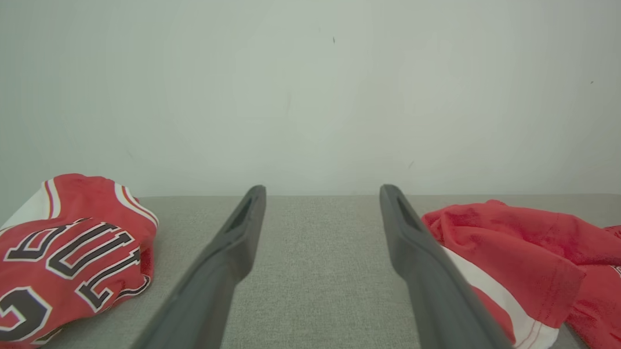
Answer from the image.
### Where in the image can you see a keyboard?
The camera can't see the keyboard from here.

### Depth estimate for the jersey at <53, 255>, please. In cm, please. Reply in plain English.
Looks like 20.9 centimetres.

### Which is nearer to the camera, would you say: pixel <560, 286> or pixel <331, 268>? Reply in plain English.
The closer one is pixel <560, 286>.

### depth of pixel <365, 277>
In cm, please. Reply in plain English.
Around 28.1 centimetres.

